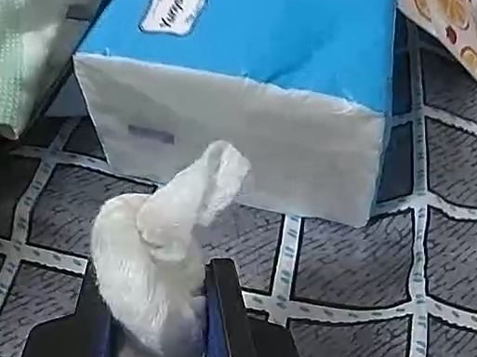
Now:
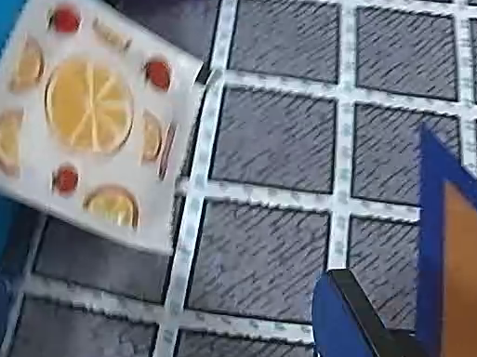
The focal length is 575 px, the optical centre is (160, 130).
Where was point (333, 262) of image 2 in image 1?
out of view
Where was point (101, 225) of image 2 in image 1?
[470, 70]
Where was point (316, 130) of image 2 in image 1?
out of view
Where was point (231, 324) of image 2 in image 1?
out of view
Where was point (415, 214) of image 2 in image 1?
out of view
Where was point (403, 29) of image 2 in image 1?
out of view
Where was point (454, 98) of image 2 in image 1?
out of view
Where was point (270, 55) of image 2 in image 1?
out of view
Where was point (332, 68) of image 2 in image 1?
out of view
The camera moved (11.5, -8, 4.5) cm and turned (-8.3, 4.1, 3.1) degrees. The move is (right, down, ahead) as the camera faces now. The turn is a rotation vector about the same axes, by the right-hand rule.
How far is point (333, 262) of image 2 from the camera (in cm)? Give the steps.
Match in image 1: out of view, so can't triangulate
Depth ≈ 15.2 cm
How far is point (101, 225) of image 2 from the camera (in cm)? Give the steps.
Match in image 1: (470, 70)
Lens distortion: too large to triangulate
Depth ≈ 14.8 cm
